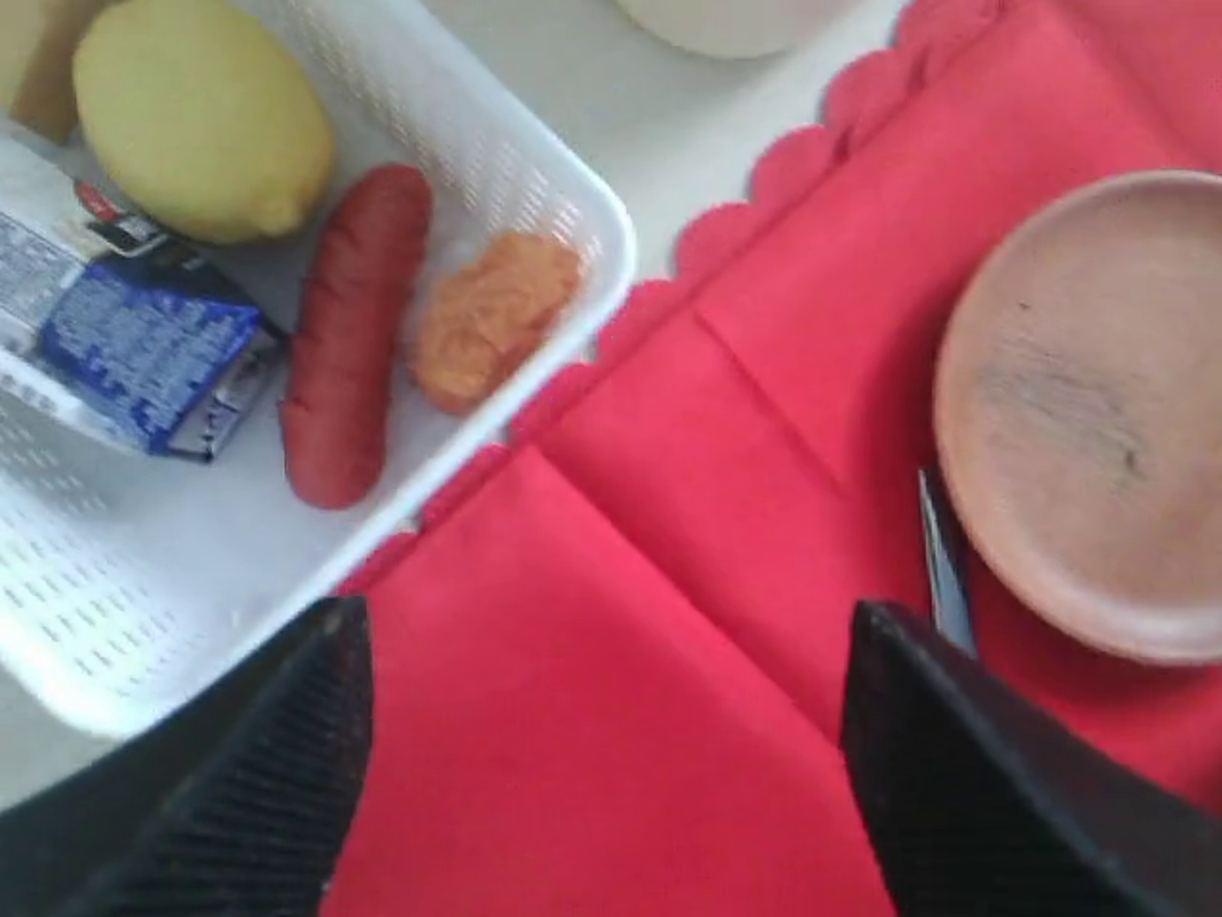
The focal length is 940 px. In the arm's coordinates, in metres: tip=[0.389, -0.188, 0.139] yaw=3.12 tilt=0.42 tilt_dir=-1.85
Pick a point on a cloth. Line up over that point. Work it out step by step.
Cloth: pixel (606, 619)
Going straight down, the gripper lands at: (553, 552)
Error right in the picture ≈ 0.015 m
Error up in the picture ≈ -0.021 m
Picture right, in the arm's axes = (cos(yaw), sin(yaw)) = (cos(3.12), sin(3.12)) = (-1.000, 0.022)
Picture up, in the arm's axes = (-sin(yaw), cos(yaw)) = (-0.022, -1.000)
Move = error right × picture right + error up × picture up = 0.015 × (-1.000, 0.022) + (-0.021) × (-0.022, -1.000) = (-0.015, 0.021) m
Target = tip + move = (0.389, -0.188) + (-0.015, 0.021) = (0.374, -0.167) m
Length of the move = √((-0.015)² + 0.021²) = 0.026 m
Lined up to begin with (within 0.02 m)? 0.026 ≥ 0.02, so no
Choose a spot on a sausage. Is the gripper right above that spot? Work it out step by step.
Sausage: pixel (354, 335)
Going straight down, the gripper lands at: (553, 552)
Error right in the picture ≈ -0.053 m
Error up in the picture ≈ 0.058 m
Picture right, in the arm's axes = (cos(yaw), sin(yaw)) = (cos(3.12), sin(3.12)) = (-1.000, 0.022)
Picture up, in the arm's axes = (-sin(yaw), cos(yaw)) = (-0.022, -1.000)
Move = error right × picture right + error up × picture up = -0.053 × (-1.000, 0.022) + 0.058 × (-0.022, -1.000) = (0.052, -0.059) m
Target = tip + move = (0.389, -0.188) + (0.052, -0.059) = (0.441, -0.247) m
Length of the move = √(0.052² + (-0.059)²) = 0.079 m
Lined up (within 0.02 m)? 0.079 ≥ 0.02, so no
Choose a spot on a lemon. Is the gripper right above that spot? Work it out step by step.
Lemon: pixel (201, 115)
Going straight down, the gripper lands at: (553, 552)
Error right in the picture ≈ -0.085 m
Error up in the picture ≈ 0.106 m
Picture right, in the arm's axes = (cos(yaw), sin(yaw)) = (cos(3.12), sin(3.12)) = (-1.000, 0.022)
Picture up, in the arm's axes = (-sin(yaw), cos(yaw)) = (-0.022, -1.000)
Move = error right × picture right + error up × picture up = -0.085 × (-1.000, 0.022) + 0.106 × (-0.022, -1.000) = (0.083, -0.108) m
Target = tip + move = (0.389, -0.188) + (0.083, -0.108) = (0.472, -0.296) m
Length of the move = √(0.083² + (-0.108)²) = 0.136 m
Lined up (within 0.02 m)? 0.136 ≥ 0.02, so no
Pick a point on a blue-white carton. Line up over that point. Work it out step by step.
Blue-white carton: pixel (144, 335)
Going straight down, the gripper lands at: (553, 552)
Error right in the picture ≈ -0.096 m
Error up in the picture ≈ 0.054 m
Picture right, in the arm's axes = (cos(yaw), sin(yaw)) = (cos(3.12), sin(3.12)) = (-1.000, 0.022)
Picture up, in the arm's axes = (-sin(yaw), cos(yaw)) = (-0.022, -1.000)
Move = error right × picture right + error up × picture up = -0.096 × (-1.000, 0.022) + 0.054 × (-0.022, -1.000) = (0.095, -0.056) m
Target = tip + move = (0.389, -0.188) + (0.095, -0.056) = (0.484, -0.244) m
Length of the move = √(0.095² + (-0.056)²) = 0.110 m
Lined up to begin with (within 0.02 m)? 0.110 ≥ 0.02, so no
